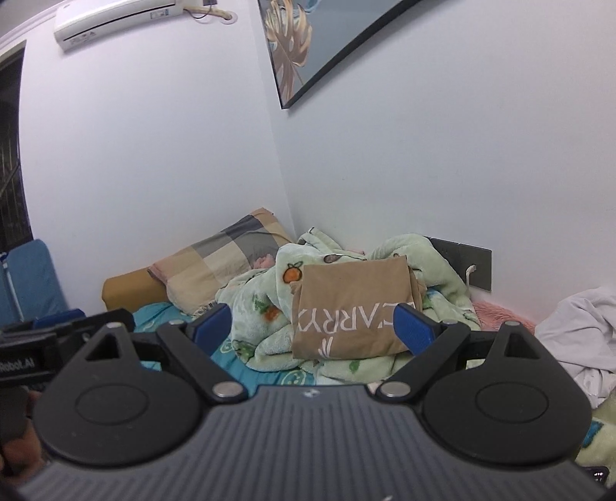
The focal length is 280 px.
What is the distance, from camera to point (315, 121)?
1037 millimetres

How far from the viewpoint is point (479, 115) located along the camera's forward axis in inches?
17.18

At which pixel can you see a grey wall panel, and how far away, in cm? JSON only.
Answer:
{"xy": [466, 263], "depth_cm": 55.7}

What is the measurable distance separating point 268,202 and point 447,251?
1.10m

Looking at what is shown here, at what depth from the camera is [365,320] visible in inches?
17.68

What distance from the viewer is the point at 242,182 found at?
1.47 m

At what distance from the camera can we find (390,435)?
4.2cm

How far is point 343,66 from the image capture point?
76.4 cm

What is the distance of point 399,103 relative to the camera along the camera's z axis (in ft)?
2.04

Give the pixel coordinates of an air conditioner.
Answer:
[123,19]

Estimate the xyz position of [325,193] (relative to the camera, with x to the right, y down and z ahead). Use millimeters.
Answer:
(54, -168, 1128)

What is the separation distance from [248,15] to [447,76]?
4.872 feet

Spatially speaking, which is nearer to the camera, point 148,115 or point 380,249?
point 380,249

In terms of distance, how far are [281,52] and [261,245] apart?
87.1cm

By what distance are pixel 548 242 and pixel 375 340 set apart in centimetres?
35.0

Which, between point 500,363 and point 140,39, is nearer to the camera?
point 500,363

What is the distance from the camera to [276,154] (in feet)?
4.97

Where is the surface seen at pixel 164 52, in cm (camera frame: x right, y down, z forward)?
(-82.7, -103.1, 120.3)

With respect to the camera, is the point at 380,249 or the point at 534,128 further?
the point at 380,249
